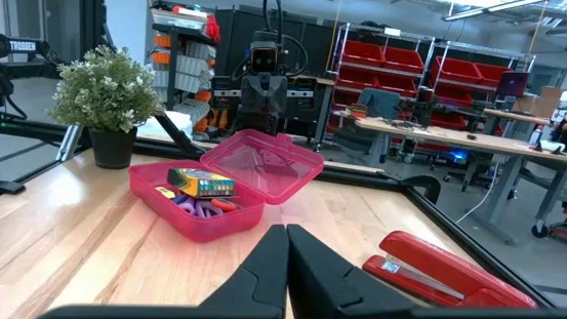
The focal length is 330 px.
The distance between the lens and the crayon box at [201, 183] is 50.1 centimeters.
